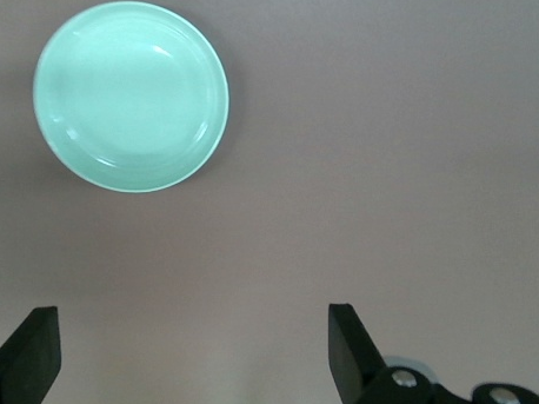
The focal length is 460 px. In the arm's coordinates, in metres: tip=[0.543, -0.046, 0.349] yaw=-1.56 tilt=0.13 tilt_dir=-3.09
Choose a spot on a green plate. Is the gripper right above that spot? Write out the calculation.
Green plate: at (131, 92)
Spot straight below the gripper: (208, 126)
Offset right in the picture ≈ -0.083 m
Offset up in the picture ≈ 0.036 m
Picture right, in the arm's axes = (cos(yaw), sin(yaw)) = (cos(-1.56), sin(-1.56)) = (0.011, -1.000)
Picture up, in the arm's axes = (-sin(yaw), cos(yaw)) = (1.000, 0.011)
Move = offset right × picture right + offset up × picture up = -0.083 × (0.011, -1.000) + 0.036 × (1.000, 0.011) = (0.035, 0.083) m
New position = tip + move = (0.543, -0.046) + (0.035, 0.083) = (0.578, 0.037) m
Length of the move = √(0.035² + 0.083²) = 0.090 m
Lined up (within 0.02 m)? 0.090 ≥ 0.02, so no
